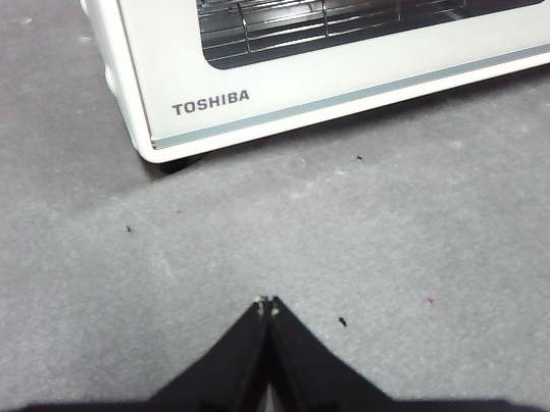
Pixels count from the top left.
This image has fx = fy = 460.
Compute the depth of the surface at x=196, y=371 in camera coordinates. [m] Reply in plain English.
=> From the viewpoint of this photo, the surface at x=196, y=371 is 0.09 m away.
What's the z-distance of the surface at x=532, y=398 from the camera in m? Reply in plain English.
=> Relative to the camera, the surface at x=532, y=398 sits at a depth of 0.18 m.
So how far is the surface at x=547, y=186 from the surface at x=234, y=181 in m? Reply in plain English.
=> In the real scene, the surface at x=547, y=186 and the surface at x=234, y=181 are separated by 0.18 m, point to point.
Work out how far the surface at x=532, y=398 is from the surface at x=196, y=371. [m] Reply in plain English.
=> The direct distance between the surface at x=532, y=398 and the surface at x=196, y=371 works out to 0.15 m.
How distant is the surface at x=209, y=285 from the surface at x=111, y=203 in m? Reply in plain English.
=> The straight-line distance between the surface at x=111, y=203 and the surface at x=209, y=285 is 0.09 m.
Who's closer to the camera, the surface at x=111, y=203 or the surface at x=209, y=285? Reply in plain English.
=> Of the surface at x=111, y=203 and the surface at x=209, y=285, the camera is closer to the surface at x=209, y=285.
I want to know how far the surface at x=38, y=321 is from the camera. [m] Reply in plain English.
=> The image puts the surface at x=38, y=321 at a depth of 0.21 m.
